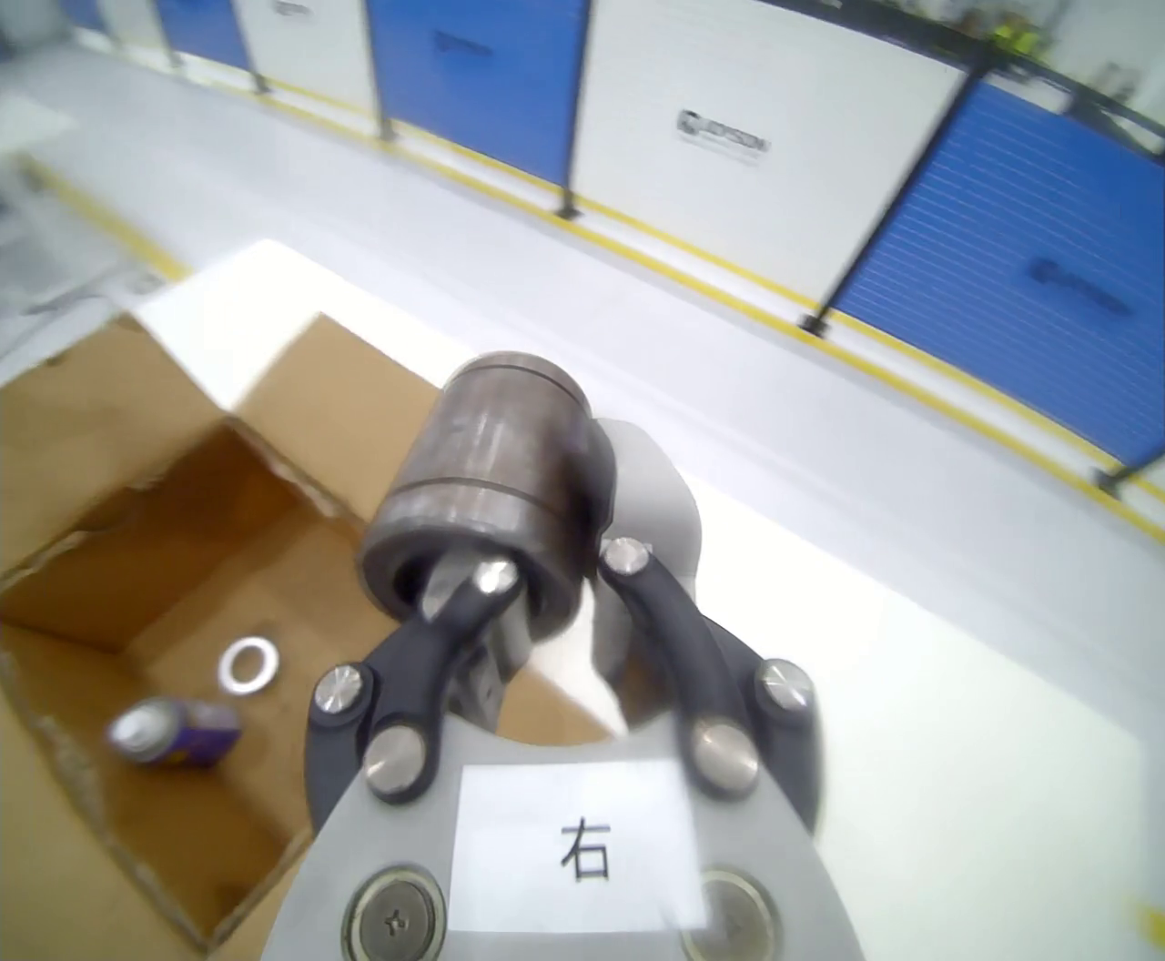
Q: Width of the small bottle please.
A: ~50 millimetres.
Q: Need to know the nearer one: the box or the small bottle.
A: The small bottle.
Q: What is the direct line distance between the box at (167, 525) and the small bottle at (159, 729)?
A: ~176 millimetres.
